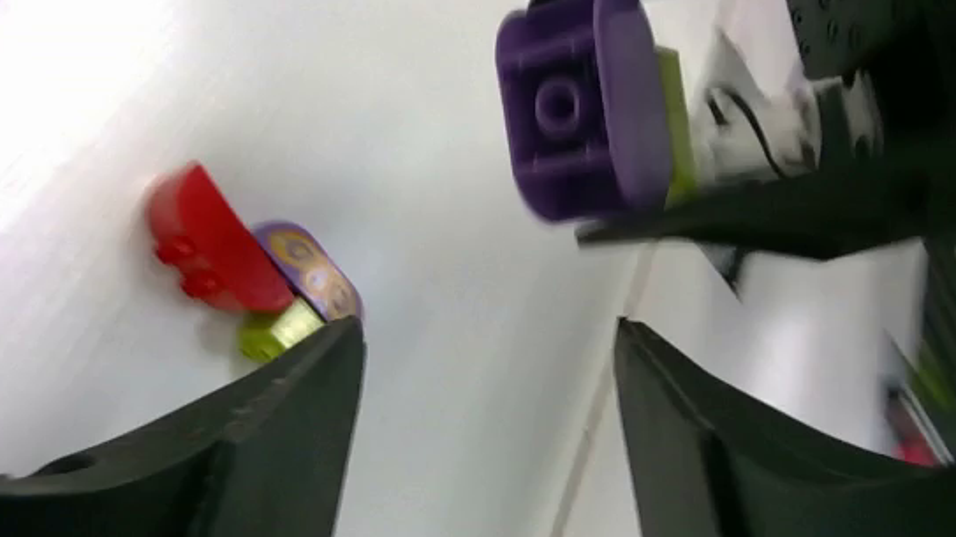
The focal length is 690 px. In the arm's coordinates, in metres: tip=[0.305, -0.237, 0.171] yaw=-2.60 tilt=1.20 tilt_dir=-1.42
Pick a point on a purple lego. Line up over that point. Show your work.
Purple lego: pixel (574, 57)
Going straight down, the gripper lands at: (199, 351)
Error right in the image ≈ 0.026 m
Error up in the image ≈ 0.071 m
Image right, in the arm's axes = (cos(yaw), sin(yaw)) = (cos(-2.60), sin(-2.60)) = (-0.857, -0.516)
Image up, in the arm's axes = (-sin(yaw), cos(yaw)) = (0.516, -0.857)
Move = error right * image right + error up * image up = 0.026 * (-0.857, -0.516) + 0.071 * (0.516, -0.857) = (0.014, -0.074) m
Target = tip + move = (0.305, -0.237) + (0.014, -0.074) = (0.319, -0.311) m
Length of the move = sqrt(0.014^2 + (-0.074)^2) = 0.075 m
Lined up already (within 0.02 m)? 0.075 >= 0.02, so no
